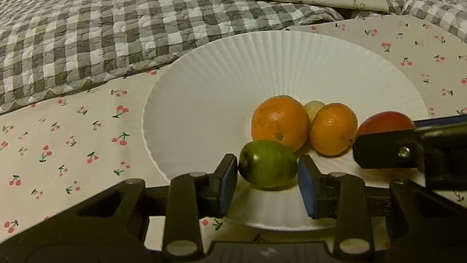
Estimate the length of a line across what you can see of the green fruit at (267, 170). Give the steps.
Physical size: about 2.7 cm
Endpoints: (266, 190), (269, 140)
Size in pixels = sqrt((269 - 266)^2 + (190 - 140)^2) = 50 px
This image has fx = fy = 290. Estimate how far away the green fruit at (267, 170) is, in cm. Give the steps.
Depth = focal length * physical size / size in pixels = 290 * 2.7 / 50 = 15.7 cm
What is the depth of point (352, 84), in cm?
25.9
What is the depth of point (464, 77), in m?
0.277
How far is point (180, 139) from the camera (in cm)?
19.6
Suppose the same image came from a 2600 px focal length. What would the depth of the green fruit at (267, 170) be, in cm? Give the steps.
Depth = focal length * physical size / size in pixels = 2600 * 2.7 / 50 = 140.4 cm
